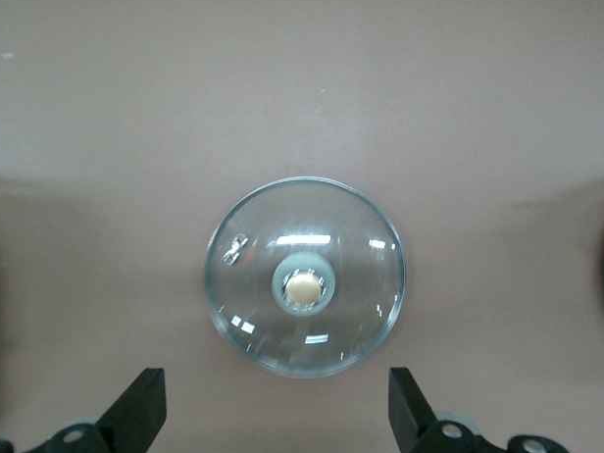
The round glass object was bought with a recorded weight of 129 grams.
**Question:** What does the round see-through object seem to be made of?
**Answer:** Clear glass

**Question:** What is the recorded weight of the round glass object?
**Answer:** Its recorded weight is 129 grams.

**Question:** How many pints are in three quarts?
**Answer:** Six pints

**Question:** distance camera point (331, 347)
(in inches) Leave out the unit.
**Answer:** 18.5

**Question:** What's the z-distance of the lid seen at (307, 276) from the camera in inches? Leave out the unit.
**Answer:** 16.8

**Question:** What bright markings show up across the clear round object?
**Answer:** Shiny white light reflections

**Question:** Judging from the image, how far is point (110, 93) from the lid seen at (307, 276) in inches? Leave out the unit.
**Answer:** 12.3

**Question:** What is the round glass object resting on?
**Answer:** It is resting on a plain beige-grey surface.

